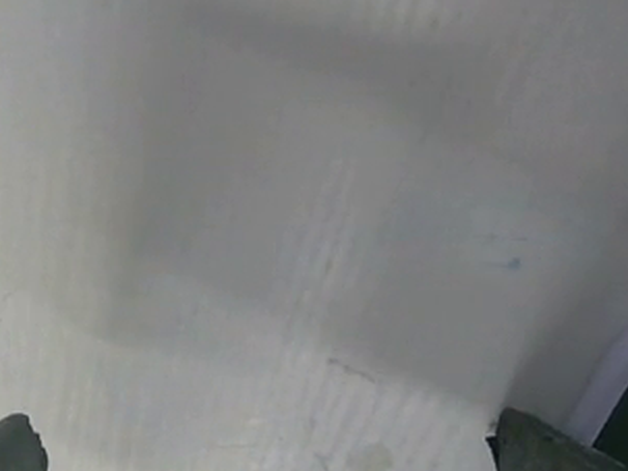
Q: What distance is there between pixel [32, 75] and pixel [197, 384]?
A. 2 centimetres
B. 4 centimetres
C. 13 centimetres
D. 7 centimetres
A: D
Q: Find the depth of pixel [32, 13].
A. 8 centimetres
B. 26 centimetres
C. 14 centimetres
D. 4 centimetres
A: C
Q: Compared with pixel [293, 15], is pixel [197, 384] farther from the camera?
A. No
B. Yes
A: B
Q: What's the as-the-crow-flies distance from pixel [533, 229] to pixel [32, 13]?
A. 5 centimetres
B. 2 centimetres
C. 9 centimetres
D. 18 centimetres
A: C
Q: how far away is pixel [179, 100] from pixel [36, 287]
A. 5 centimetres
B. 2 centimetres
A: A
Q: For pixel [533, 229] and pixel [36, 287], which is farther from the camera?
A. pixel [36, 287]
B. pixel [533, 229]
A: A
